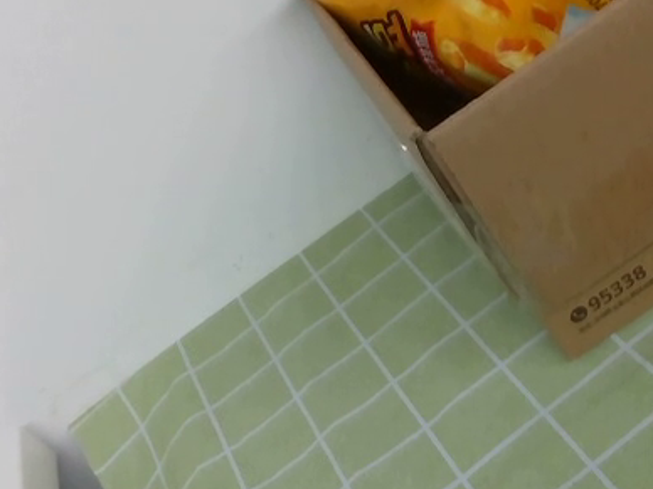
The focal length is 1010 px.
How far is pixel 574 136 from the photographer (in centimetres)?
40.4

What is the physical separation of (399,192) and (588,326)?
0.206m

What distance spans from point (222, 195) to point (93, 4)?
137 millimetres

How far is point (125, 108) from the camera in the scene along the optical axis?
0.574 m

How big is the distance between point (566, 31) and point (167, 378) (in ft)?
1.136

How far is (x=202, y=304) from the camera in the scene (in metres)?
0.655

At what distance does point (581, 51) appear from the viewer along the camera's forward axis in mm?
386

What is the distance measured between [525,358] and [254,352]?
0.184 metres

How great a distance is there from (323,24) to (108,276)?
212 mm

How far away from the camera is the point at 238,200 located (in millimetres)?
625

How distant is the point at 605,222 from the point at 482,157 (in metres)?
0.073

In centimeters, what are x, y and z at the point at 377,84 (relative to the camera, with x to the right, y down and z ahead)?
(2.2, -6.9, 44.5)

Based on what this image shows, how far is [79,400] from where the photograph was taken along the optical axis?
665mm

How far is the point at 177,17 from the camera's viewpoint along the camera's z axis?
55.6 cm

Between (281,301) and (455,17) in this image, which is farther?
(281,301)

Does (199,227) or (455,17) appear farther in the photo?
(199,227)

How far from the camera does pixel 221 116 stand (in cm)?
59.4

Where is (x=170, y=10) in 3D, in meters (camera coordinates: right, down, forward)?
(-0.082, -0.124, 0.553)

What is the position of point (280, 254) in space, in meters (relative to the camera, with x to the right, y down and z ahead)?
(-0.030, 0.007, 0.654)

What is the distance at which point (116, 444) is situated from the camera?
0.634m

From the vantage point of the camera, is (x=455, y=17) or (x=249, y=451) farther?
(x=249, y=451)
